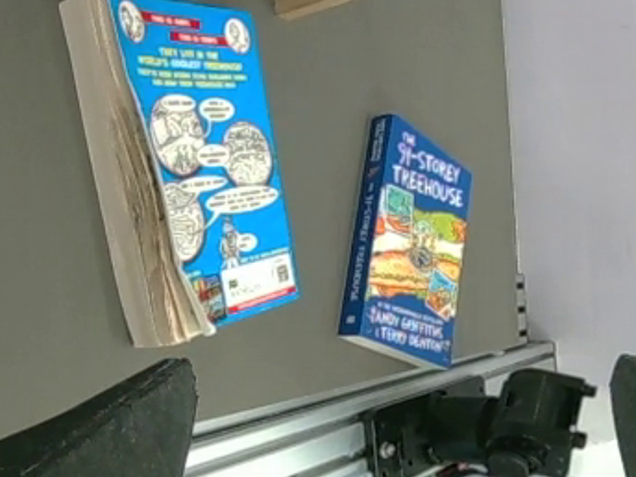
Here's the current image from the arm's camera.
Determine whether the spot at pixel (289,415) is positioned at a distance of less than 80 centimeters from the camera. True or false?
true
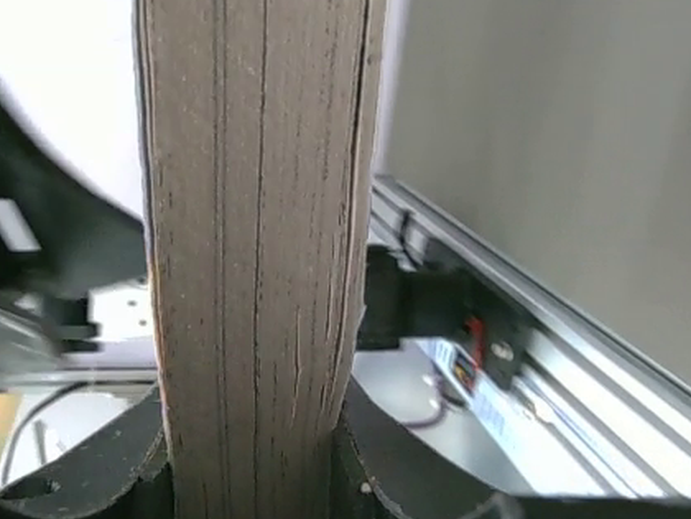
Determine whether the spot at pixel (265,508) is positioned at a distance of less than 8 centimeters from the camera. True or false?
false
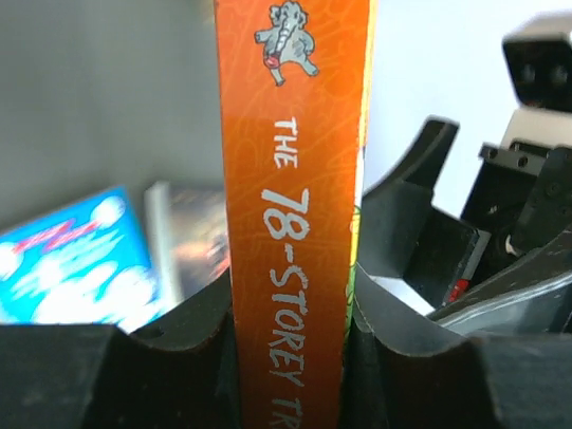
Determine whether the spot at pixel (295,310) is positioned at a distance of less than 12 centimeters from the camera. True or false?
true
